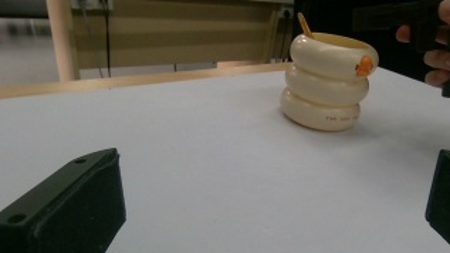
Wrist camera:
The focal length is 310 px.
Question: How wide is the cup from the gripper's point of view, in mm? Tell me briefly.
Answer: 96 millimeters, roughly.

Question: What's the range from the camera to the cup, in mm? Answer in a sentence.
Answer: It's roughly 328 millimeters from the lens.

